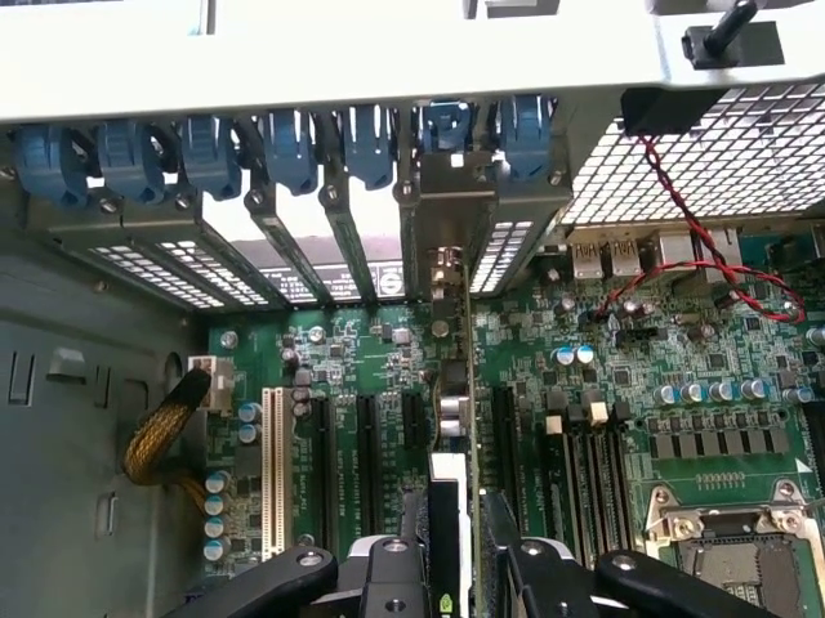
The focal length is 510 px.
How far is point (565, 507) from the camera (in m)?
0.221
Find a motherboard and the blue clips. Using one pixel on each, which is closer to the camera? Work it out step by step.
Motherboard: at (361, 346), depth ≈ 23.9 cm
Blue clips: at (366, 140), depth ≈ 12.5 cm
Compare the depths: 12.5 < 23.9
Closer to the camera: blue clips
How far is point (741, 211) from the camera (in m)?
0.212
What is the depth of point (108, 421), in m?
0.173
